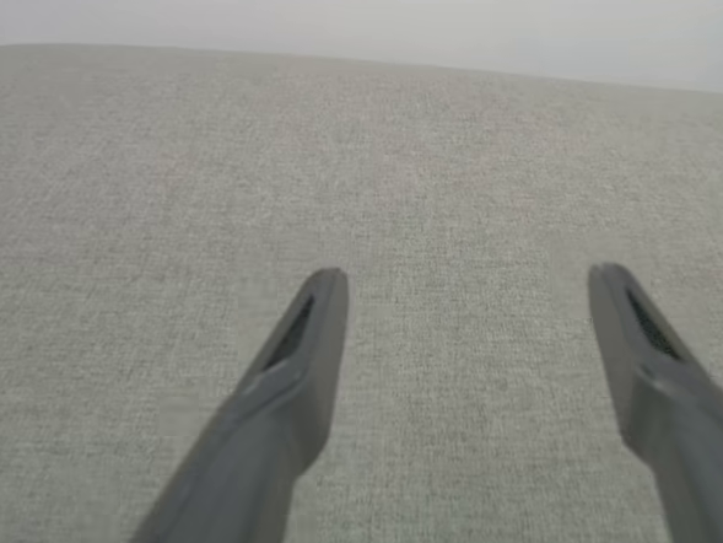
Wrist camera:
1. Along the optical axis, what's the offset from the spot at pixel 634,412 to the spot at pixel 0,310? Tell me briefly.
Around 16.5 centimetres deeper.
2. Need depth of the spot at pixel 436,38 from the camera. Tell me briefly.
56.7 centimetres or so.
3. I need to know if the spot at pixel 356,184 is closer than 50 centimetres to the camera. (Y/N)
Y.
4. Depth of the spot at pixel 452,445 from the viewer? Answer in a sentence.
The depth is 19.4 centimetres.
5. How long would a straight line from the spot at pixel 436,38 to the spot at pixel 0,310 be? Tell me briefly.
~44.9 centimetres
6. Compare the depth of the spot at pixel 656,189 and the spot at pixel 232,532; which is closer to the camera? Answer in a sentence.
The spot at pixel 232,532 is nearer.
